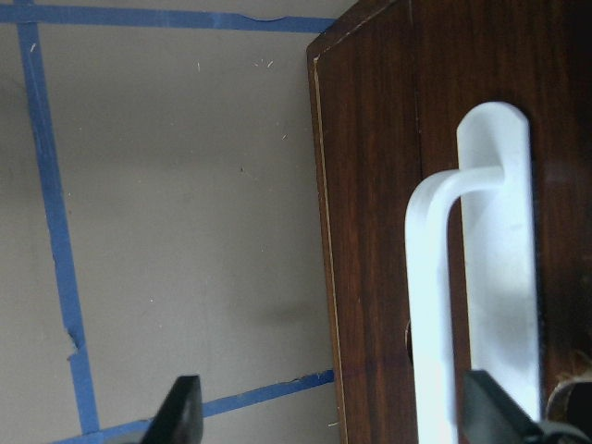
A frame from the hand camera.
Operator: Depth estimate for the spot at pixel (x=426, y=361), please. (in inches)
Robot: 5.4 in
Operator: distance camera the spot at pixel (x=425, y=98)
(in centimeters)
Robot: 17.9 cm
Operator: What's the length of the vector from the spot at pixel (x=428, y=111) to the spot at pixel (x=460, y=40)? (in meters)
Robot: 0.030 m
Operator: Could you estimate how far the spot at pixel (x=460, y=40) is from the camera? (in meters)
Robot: 0.159 m
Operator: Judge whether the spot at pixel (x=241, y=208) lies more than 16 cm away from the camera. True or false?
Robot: true
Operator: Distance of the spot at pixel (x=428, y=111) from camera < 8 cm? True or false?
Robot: false
